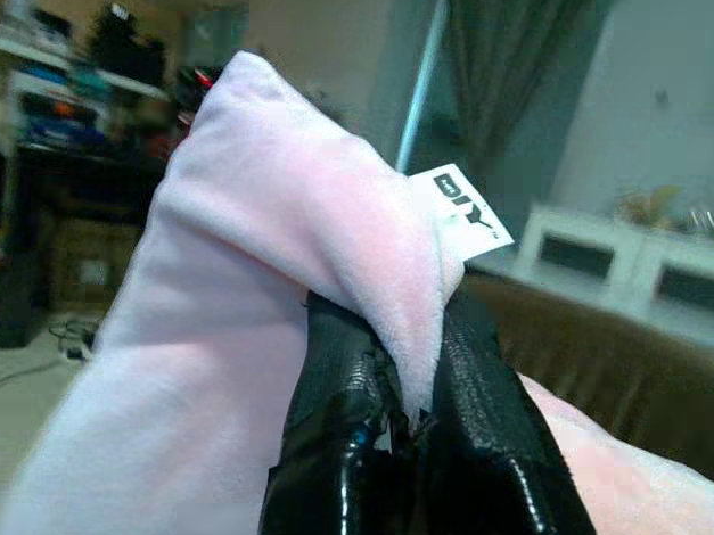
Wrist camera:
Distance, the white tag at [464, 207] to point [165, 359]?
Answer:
I'd say 8.2 cm.
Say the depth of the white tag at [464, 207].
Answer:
Close to 11.0 cm.
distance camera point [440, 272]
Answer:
Approximately 7.4 cm.
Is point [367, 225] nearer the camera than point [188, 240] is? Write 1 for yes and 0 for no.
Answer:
1
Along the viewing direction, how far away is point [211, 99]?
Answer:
14.2 cm, roughly.
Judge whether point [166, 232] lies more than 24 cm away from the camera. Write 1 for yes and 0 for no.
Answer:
0
